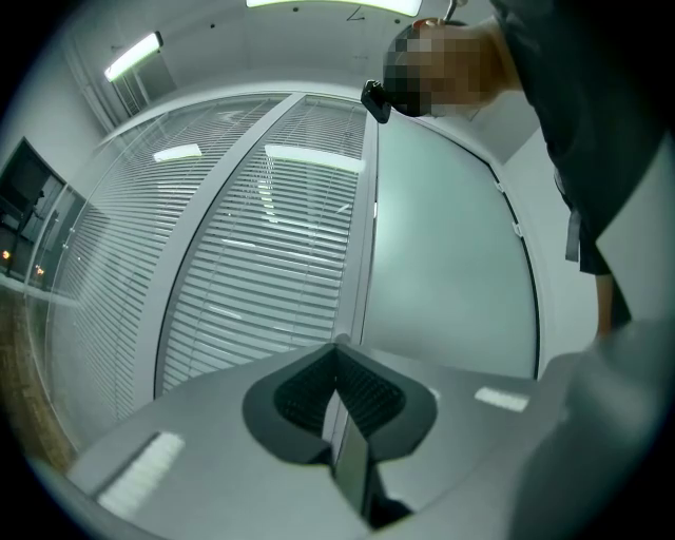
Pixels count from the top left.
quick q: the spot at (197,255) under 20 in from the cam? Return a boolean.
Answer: true
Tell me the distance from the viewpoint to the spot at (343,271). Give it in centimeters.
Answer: approx. 35.2 cm
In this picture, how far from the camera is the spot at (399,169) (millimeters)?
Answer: approx. 491 mm
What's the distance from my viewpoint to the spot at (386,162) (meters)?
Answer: approx. 0.493 m
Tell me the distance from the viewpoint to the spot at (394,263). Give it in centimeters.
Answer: approx. 37.7 cm
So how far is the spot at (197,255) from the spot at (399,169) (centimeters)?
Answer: approx. 66.8 cm
